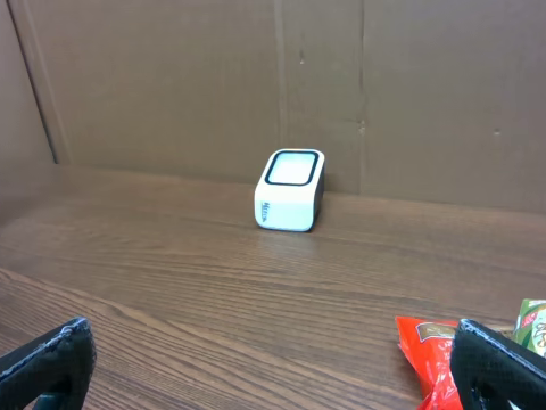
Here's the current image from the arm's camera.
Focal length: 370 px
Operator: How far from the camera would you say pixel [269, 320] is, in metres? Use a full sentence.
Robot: The camera sees pixel [269, 320] at a depth of 0.376 m.
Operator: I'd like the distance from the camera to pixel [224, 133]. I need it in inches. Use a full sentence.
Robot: Pixel [224, 133] is at a depth of 29.0 in.
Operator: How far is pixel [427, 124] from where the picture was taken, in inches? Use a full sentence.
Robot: Measured from the camera, pixel [427, 124] is 22.2 in away.
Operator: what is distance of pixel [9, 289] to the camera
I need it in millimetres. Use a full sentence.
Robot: Pixel [9, 289] appears at a camera distance of 460 mm.
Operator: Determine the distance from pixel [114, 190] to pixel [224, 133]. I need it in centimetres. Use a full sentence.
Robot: A straight line from pixel [114, 190] to pixel [224, 133] would be 25.8 cm long.
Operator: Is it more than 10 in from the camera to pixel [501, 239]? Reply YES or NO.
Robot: YES
